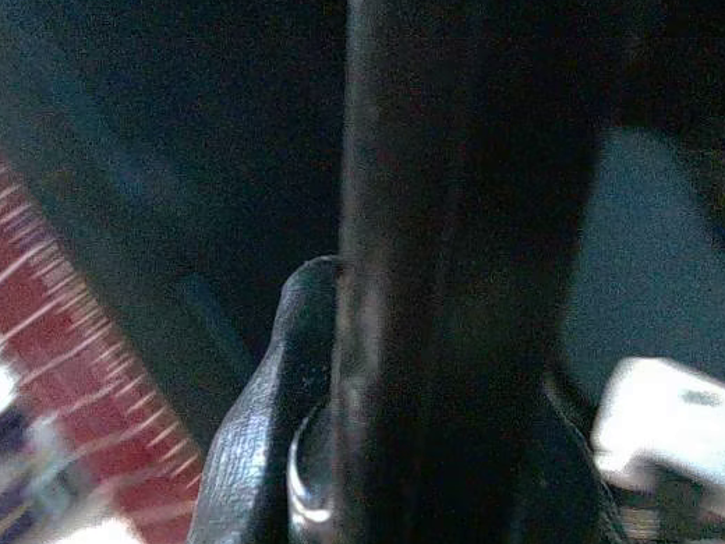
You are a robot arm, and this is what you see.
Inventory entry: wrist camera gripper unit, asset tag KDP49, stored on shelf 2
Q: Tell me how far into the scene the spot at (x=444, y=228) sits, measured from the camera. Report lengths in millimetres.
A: 56 mm.
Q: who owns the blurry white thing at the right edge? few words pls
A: Can't tell from the photo
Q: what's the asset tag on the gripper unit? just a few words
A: Asset tag KDP49
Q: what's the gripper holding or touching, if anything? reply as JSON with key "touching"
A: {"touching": "long dark bar"}
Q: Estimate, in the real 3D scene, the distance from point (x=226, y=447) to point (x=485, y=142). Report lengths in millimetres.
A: 43 mm.
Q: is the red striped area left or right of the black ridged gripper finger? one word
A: Left
